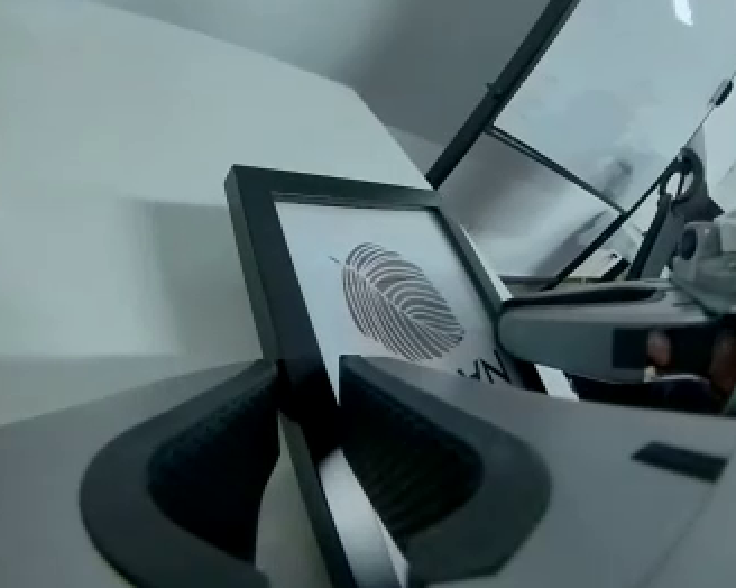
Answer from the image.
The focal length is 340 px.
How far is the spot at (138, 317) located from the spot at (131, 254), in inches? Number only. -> 1.3
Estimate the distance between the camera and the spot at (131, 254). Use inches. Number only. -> 5.4
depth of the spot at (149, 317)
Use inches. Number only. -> 5.1
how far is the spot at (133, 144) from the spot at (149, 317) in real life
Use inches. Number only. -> 5.0
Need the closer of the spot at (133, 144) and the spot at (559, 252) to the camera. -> spot at (133, 144)
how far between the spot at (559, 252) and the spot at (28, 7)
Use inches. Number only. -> 99.9
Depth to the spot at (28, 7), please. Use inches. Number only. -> 6.1
